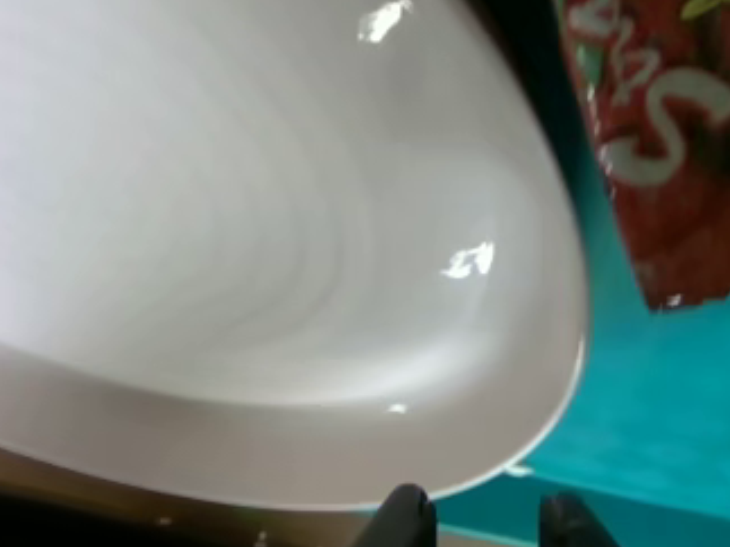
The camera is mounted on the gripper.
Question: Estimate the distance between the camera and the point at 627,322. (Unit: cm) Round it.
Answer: 13 centimetres

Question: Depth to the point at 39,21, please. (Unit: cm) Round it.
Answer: 10 centimetres

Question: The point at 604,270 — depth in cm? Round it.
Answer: 12 centimetres

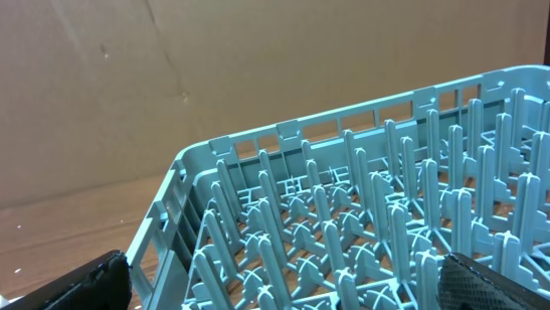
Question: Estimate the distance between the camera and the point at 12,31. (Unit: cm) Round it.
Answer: 53 centimetres

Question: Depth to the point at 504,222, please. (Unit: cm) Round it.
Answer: 31 centimetres

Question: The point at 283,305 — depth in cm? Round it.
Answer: 28 centimetres

